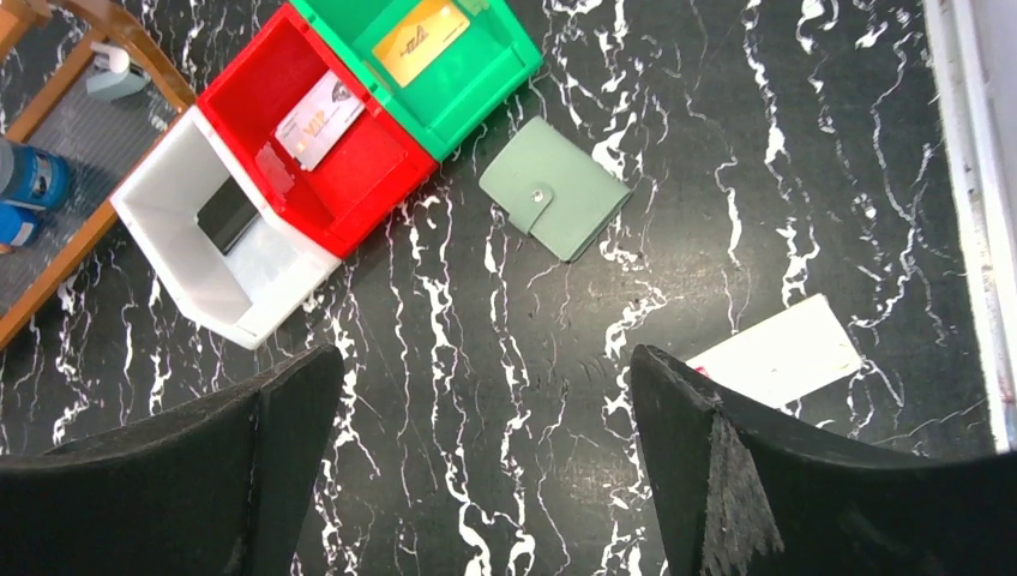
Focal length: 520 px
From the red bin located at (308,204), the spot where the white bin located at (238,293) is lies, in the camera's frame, 3.3 in to the left, 3.1 in down and 1.6 in forward.
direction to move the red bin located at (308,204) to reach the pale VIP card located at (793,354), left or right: right
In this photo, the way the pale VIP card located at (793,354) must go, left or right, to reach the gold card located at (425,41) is left.
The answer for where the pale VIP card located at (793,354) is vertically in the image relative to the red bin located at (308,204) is down.
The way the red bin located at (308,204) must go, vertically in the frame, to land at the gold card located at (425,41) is up.
